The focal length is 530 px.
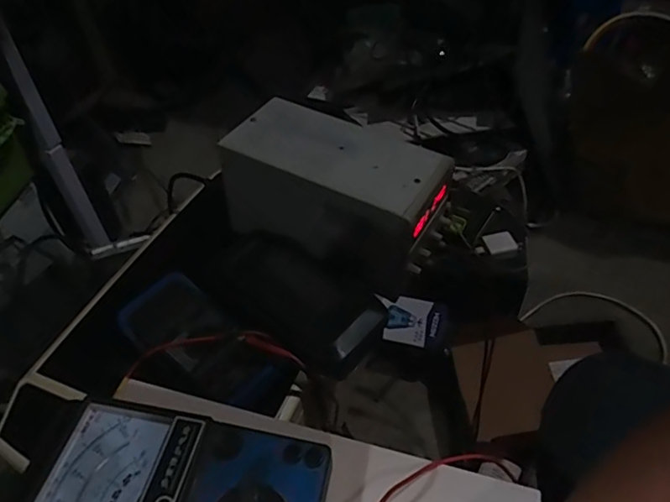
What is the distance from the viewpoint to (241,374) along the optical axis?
54.5 cm

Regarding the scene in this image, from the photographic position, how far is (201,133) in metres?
1.474

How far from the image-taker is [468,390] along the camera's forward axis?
2.624 ft

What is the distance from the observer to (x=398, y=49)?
105.1cm

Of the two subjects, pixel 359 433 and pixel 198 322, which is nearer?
pixel 198 322

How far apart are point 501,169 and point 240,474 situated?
872 mm

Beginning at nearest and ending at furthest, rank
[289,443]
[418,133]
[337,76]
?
[289,443]
[418,133]
[337,76]

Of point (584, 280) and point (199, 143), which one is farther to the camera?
point (199, 143)

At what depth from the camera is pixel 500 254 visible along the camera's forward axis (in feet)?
2.927

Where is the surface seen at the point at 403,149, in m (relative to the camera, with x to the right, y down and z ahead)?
(0.082, -0.121, 0.627)

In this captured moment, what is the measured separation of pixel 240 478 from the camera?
11.95 inches

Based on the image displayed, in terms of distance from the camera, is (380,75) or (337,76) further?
(337,76)

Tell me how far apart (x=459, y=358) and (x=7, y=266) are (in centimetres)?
76.2

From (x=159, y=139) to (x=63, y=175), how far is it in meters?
0.504

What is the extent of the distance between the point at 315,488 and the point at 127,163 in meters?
1.231

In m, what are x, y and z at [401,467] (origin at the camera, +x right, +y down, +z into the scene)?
(0.044, 0.142, 0.345)

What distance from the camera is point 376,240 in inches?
23.11

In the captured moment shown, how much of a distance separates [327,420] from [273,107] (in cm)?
40.7

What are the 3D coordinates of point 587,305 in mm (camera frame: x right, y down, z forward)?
(454, 97, 946)

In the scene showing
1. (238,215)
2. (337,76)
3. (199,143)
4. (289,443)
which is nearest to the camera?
(289,443)

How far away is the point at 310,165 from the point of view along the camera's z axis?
603 millimetres

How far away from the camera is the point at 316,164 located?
60.5cm

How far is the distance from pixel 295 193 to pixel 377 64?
0.529m
